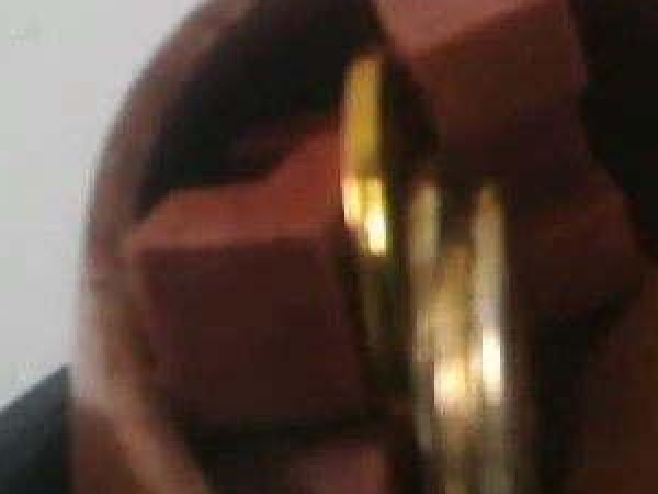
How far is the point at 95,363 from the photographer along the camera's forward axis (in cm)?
7.5

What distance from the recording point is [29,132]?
0.570ft

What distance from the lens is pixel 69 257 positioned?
0.535 ft

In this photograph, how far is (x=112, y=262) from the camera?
2.96 inches

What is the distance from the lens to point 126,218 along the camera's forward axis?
7.7cm

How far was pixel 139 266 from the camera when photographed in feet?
0.244

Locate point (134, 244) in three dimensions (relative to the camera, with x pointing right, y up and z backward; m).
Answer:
(-0.013, 0.000, -0.074)

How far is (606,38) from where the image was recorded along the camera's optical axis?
100mm

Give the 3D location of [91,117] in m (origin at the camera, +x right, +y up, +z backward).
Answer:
(-0.038, 0.021, -0.176)

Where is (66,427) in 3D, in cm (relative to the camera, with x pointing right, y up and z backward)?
(-2.4, -1.6, -10.4)

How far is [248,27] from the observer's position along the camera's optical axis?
0.087m

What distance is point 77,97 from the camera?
178mm
